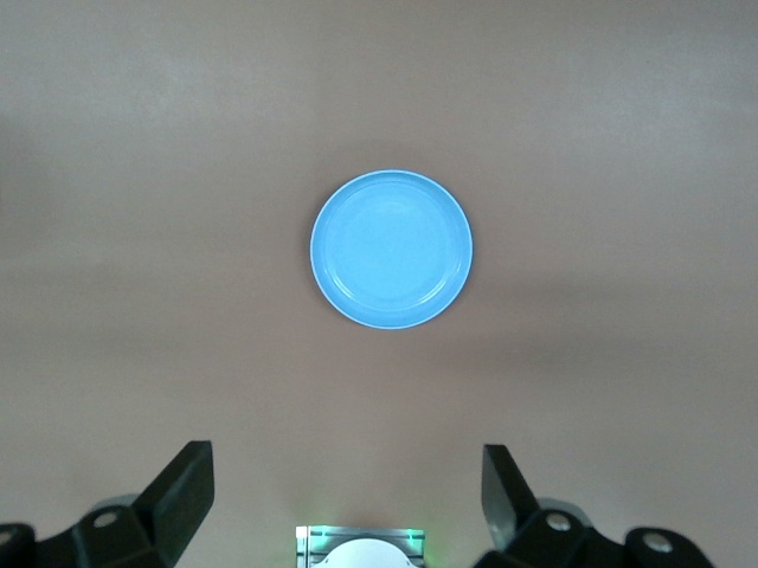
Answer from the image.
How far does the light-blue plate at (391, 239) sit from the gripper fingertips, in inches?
about 17.0in
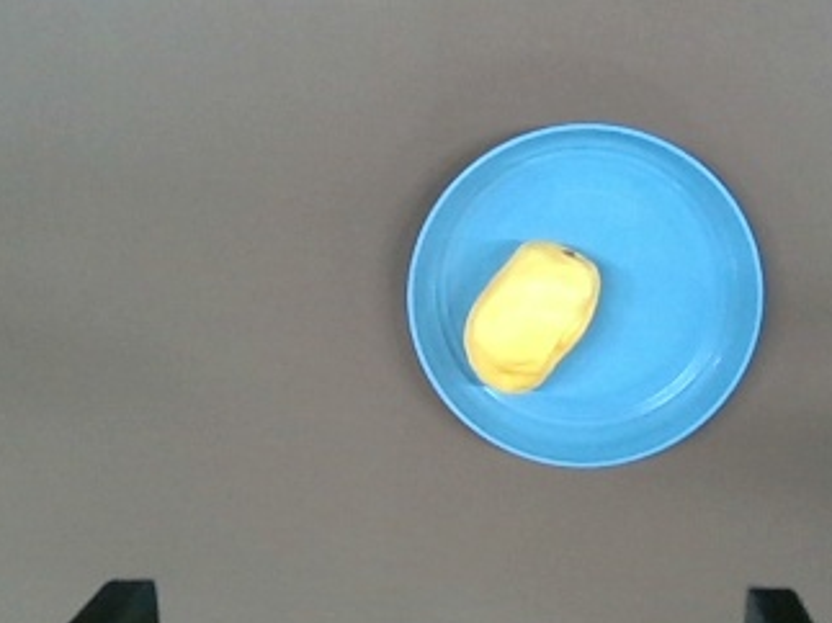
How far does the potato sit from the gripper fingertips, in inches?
about 14.5in
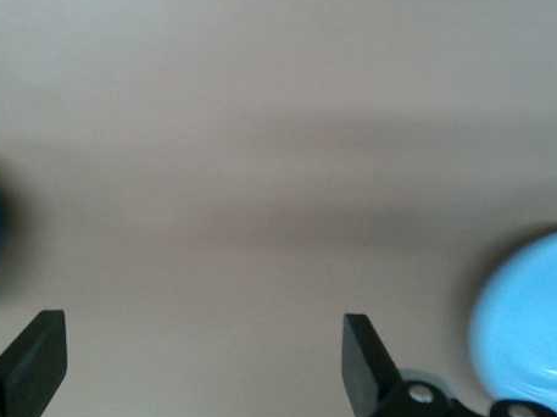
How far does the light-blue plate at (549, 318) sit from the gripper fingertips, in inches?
about 16.0in
